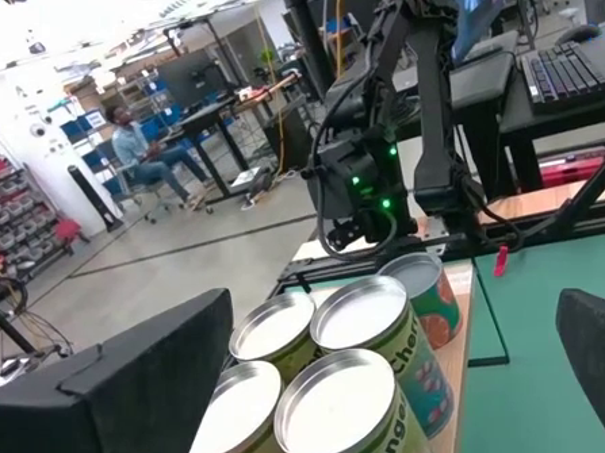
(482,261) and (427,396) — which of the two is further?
(482,261)

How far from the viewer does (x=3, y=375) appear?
3.200 metres

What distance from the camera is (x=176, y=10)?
540.0 cm

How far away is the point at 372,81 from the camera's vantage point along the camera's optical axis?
1.564ft

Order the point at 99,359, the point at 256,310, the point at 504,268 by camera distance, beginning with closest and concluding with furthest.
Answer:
the point at 99,359, the point at 256,310, the point at 504,268

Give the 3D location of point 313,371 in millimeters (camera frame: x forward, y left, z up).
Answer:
(247, -7, -82)

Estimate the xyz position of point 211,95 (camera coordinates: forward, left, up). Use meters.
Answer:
(4.748, 0.931, 1.373)

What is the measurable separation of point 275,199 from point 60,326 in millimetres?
2168

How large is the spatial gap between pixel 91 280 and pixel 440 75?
4.869 meters

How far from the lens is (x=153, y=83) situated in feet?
17.153

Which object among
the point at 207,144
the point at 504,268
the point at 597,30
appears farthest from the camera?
the point at 207,144

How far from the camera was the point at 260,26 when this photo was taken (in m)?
5.267

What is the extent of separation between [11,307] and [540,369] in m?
3.817

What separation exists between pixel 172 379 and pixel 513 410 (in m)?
0.444

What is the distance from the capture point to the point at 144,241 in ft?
17.110

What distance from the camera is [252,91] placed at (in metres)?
5.161

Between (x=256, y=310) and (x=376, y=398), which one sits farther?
(x=256, y=310)

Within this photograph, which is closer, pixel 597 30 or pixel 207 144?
pixel 597 30

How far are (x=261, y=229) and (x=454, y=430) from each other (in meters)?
3.626

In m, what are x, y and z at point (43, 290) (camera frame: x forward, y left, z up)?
(5.211, 2.838, -0.707)

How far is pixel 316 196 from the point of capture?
1.593 ft

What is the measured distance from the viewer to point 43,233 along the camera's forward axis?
19.132ft

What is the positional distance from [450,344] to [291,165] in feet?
15.626
